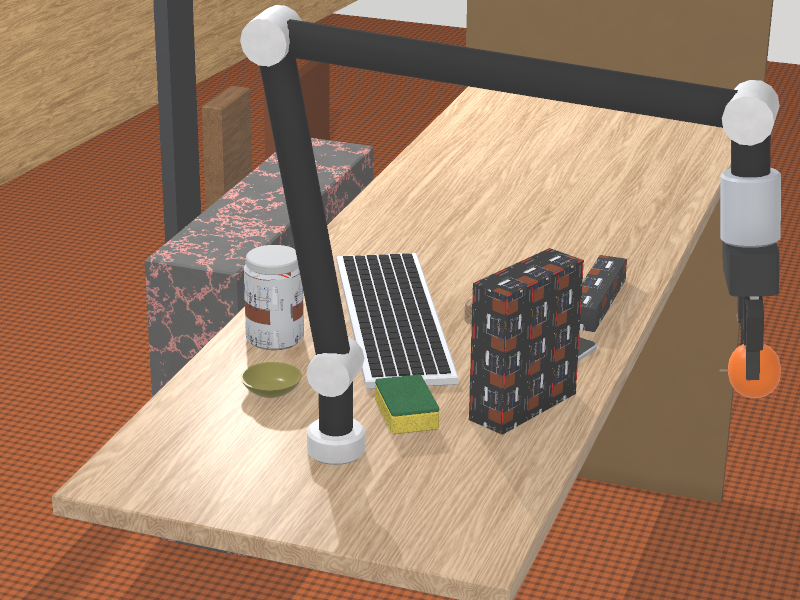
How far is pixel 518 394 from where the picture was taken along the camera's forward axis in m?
2.361

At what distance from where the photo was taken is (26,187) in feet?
18.210

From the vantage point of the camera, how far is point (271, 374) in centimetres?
249.0

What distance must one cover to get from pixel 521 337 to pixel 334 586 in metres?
1.403

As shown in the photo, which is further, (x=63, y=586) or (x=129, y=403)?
(x=129, y=403)

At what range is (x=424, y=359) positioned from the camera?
2.522 meters

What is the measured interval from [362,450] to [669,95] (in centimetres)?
62.7

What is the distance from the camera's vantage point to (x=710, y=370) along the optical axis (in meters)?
3.778

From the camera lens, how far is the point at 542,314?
2.347 meters

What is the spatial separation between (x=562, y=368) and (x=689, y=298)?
1364mm

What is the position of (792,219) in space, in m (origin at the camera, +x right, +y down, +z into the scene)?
(1.185, -0.243, 5.379)

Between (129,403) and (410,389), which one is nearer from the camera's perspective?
(410,389)

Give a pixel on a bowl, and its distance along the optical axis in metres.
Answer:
[271,379], 2.487 metres

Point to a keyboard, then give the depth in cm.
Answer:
(395, 319), 264.6 cm

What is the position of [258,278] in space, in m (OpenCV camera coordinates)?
(-0.201, -0.031, 2.531)

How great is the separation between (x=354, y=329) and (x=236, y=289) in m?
0.846

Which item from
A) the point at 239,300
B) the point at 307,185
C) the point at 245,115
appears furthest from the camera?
the point at 245,115

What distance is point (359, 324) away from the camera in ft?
8.611

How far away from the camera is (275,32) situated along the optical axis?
6.778 feet
